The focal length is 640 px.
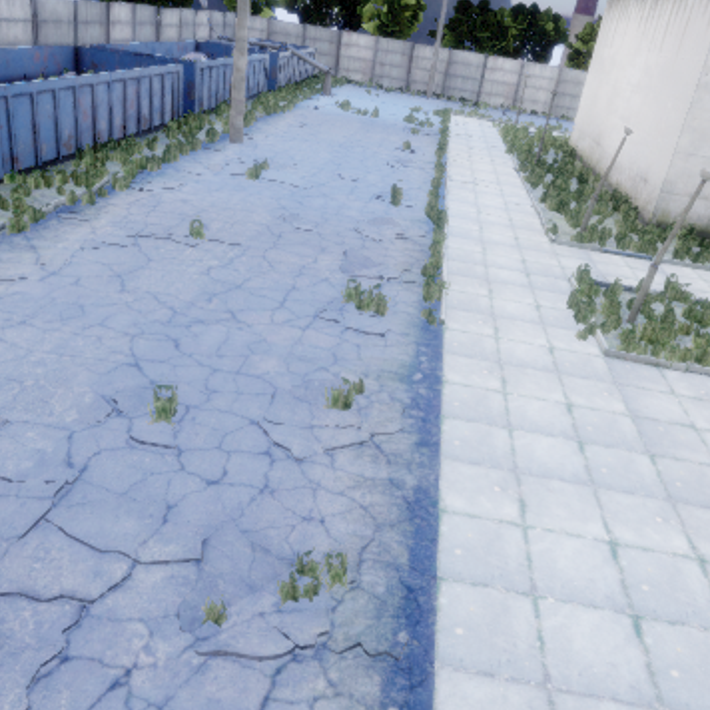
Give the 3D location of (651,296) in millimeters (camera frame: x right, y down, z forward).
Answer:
(6820, -1379, 14377)

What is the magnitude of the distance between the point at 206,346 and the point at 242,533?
4036 millimetres

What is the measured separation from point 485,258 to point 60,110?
1208cm

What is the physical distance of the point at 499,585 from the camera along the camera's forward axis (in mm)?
6574

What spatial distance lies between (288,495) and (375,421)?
6.37 feet

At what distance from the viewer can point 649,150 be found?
21.9m

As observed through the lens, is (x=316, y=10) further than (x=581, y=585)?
Yes

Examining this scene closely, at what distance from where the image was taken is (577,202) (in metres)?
22.9

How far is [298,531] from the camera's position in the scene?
22.6ft

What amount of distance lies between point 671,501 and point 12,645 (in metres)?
7.36

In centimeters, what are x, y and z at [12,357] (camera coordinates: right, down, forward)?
(-475, 2, 907)

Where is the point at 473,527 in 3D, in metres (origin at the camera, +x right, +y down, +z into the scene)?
(1.35, 1.93, 7.27)

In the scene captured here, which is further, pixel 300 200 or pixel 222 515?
pixel 300 200

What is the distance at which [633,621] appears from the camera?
638 centimetres

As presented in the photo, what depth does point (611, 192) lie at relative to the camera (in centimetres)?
2560

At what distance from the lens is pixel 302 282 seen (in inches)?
506

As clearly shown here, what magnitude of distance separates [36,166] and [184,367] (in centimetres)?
1092

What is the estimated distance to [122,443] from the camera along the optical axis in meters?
7.76

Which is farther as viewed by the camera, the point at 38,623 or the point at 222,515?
the point at 222,515

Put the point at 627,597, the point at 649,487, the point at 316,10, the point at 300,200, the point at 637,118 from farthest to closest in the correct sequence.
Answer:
the point at 316,10, the point at 637,118, the point at 300,200, the point at 649,487, the point at 627,597

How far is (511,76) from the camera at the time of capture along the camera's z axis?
4888 cm

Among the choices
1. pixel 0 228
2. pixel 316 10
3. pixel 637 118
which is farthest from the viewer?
pixel 316 10

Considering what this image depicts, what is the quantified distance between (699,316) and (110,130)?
57.8 ft
